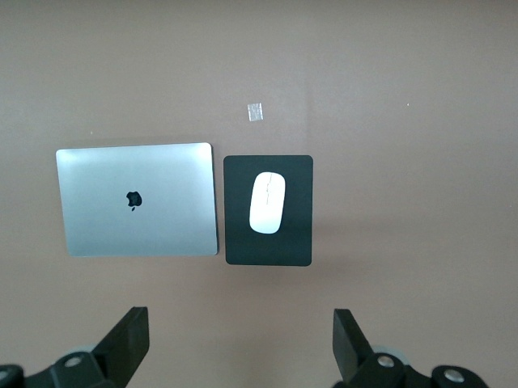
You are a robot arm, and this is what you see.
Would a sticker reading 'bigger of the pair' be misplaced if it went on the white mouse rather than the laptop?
Yes
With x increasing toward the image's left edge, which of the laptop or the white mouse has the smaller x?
The white mouse
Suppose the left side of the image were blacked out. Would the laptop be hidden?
Yes
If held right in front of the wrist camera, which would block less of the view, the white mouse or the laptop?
The white mouse
